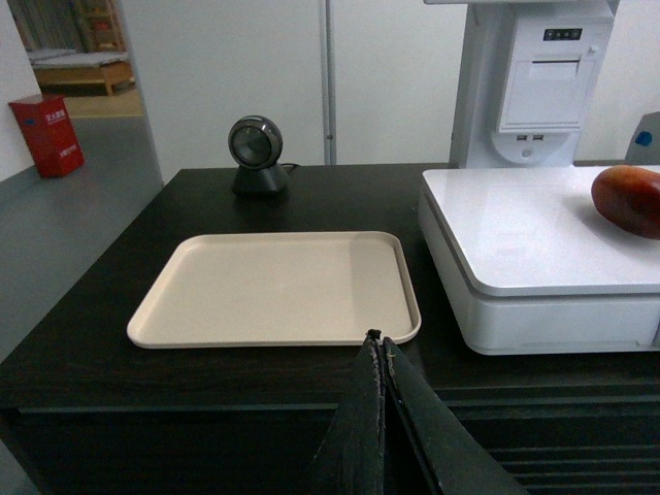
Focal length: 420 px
Prompt: What's the camera depth reading for point x=50, y=381, in centimeters?
Response: 38.5 centimeters

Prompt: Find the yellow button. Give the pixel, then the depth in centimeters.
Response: I can't see the yellow button here.

Prompt: Point to a mango, then give the depth in centimeters.
Response: x=629, y=201, 39.3 centimeters

